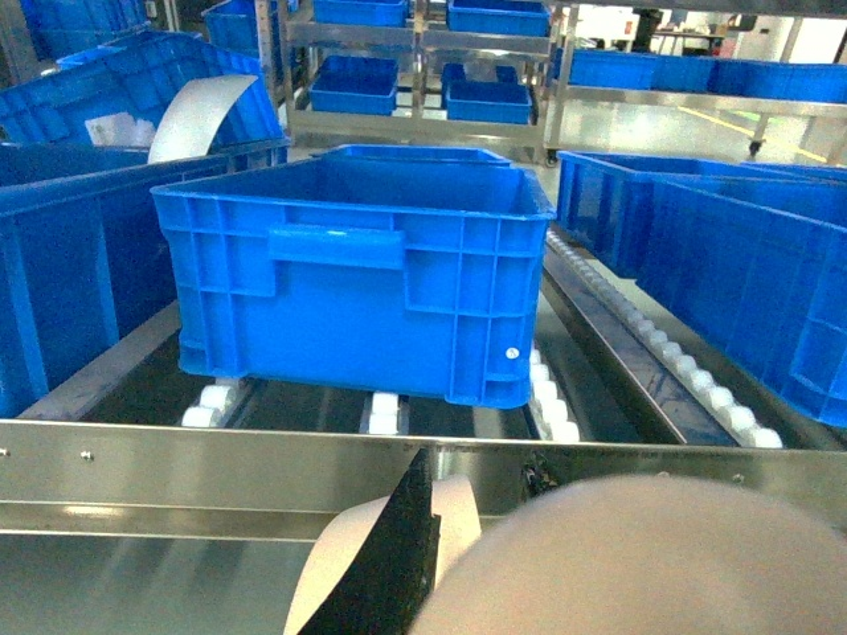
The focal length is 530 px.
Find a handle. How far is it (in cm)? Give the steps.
Pixel: (293, 244)
Endpoints: (268, 242), (404, 251)
Span in pixels = √((404 - 268)² + (251 - 242)²) = 136 px
True span ≈ 10.3 cm
Distance = focal length · true span / span in pixels = 530 · 10.3 / 136 = 40.1 cm
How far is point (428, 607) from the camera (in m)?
0.066
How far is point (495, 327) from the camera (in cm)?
41.5
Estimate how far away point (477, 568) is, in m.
0.069
